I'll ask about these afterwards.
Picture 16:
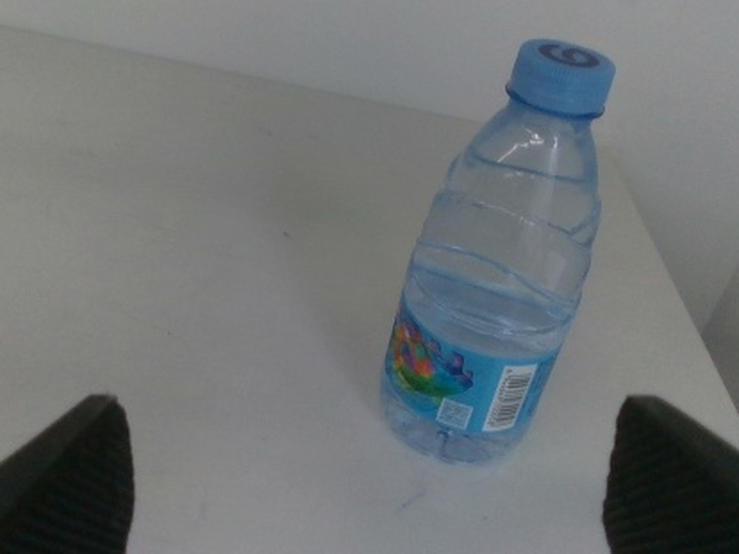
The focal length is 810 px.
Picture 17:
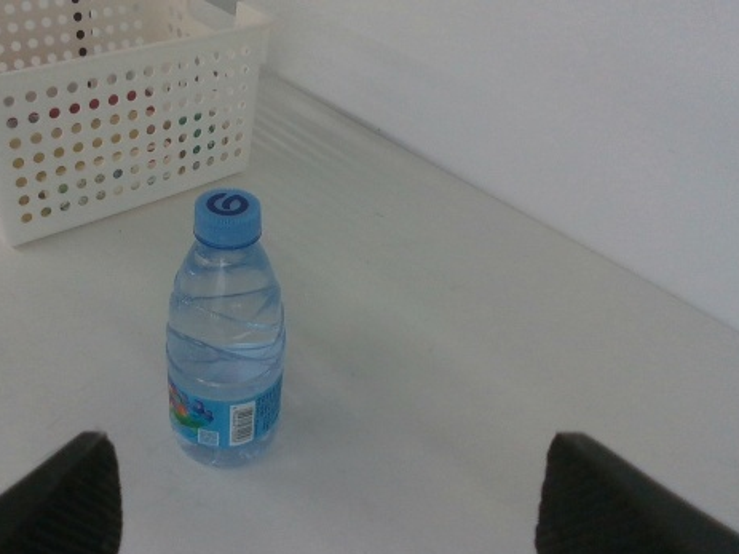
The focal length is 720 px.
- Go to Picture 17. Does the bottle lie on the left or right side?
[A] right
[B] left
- B
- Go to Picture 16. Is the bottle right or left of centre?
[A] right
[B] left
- A
